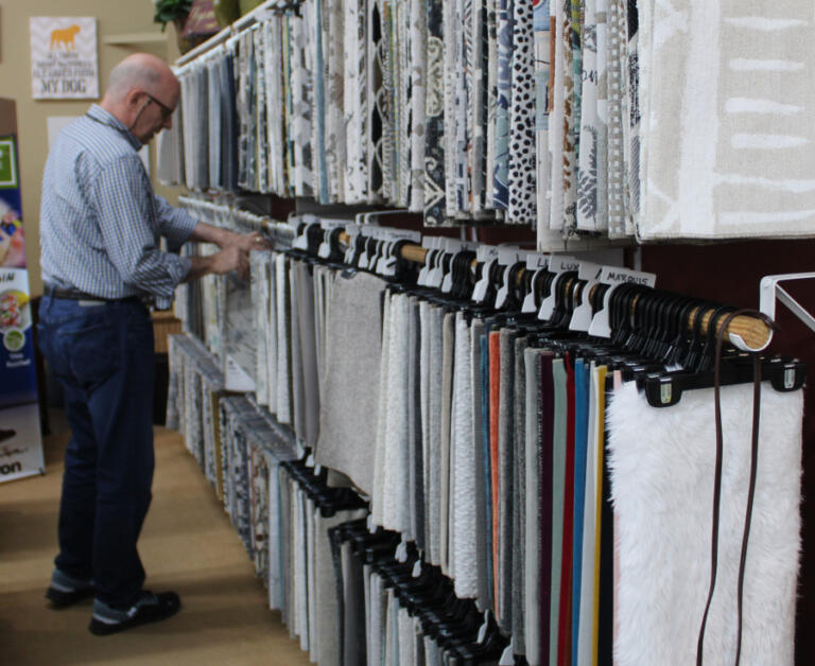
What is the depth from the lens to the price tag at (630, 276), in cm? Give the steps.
Edge pixels: (599, 274), (656, 281)
Actual size across the view ≈ 8.9 cm
Size in pixels = √((656 − 599)² + (281 − 274)²) = 57 px
Focal length ≈ 870 px
Depth = focal length × actual size / size in pixels = 870 × 8.9 / 57 = 135.8 cm
